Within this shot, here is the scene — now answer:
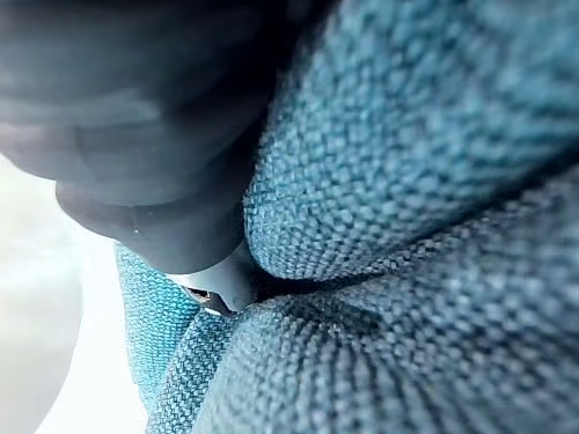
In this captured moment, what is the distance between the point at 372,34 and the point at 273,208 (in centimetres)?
3.0

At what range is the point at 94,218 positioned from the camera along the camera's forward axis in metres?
0.060

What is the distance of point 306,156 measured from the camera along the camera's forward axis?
5.3 cm

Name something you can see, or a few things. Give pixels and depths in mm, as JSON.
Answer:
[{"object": "cloth", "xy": [435, 287], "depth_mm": 49}]

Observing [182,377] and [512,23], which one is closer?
[512,23]

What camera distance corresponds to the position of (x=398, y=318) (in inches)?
2.09

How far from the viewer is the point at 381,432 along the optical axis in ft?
0.135

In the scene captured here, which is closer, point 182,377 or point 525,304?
point 525,304

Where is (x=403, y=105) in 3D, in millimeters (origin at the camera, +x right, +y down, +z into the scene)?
(14, -13, 43)

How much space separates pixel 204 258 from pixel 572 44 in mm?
60

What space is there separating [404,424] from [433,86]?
0.040 metres

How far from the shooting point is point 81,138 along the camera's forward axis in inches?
1.94

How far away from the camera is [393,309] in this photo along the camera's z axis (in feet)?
0.178

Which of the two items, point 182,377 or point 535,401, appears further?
point 182,377

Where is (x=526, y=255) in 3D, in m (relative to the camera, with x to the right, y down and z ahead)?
(0.027, 0.004, 0.041)

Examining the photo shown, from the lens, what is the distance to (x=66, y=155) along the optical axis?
0.166 ft

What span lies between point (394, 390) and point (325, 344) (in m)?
0.013

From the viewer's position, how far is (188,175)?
56 millimetres
